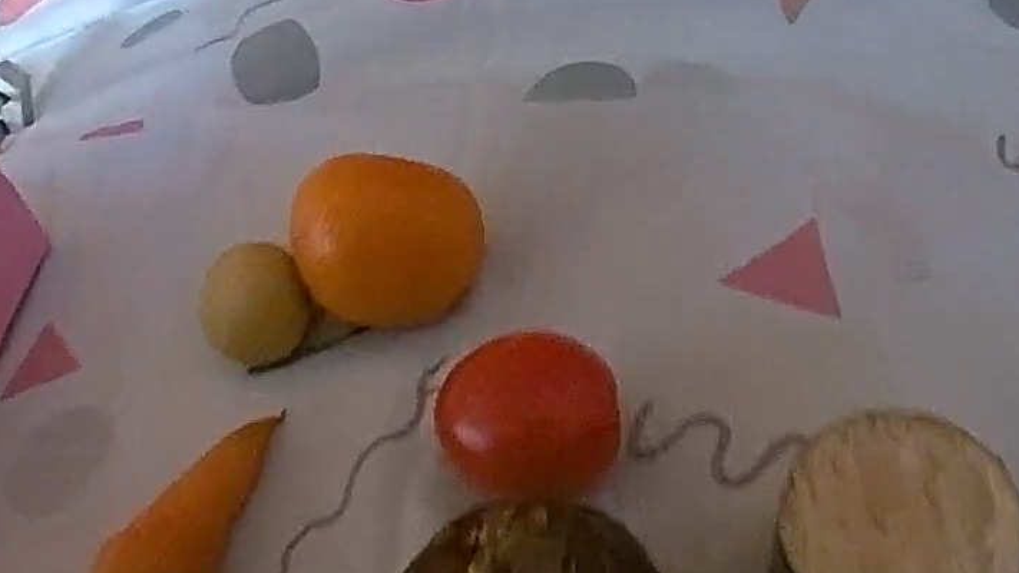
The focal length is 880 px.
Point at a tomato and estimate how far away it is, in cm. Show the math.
Location: (529, 410)
Edge pixels: (432, 424), (621, 408)
Apparent size = √((621 − 432)² + (424 − 408)²) = 190 px
Real size ≈ 3.1 cm
Distance = focal length × real size ÷ apparent size = 880 × 3.1 ÷ 190 = 14.4 cm
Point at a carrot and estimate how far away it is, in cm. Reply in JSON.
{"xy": [185, 536], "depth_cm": 14.4}
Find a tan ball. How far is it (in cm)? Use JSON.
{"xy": [257, 301], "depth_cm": 17.5}
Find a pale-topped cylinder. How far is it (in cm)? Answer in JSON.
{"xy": [897, 549], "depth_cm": 10.3}
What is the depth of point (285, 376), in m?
0.182
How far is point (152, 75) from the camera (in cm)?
26.8
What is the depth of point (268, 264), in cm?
17.7
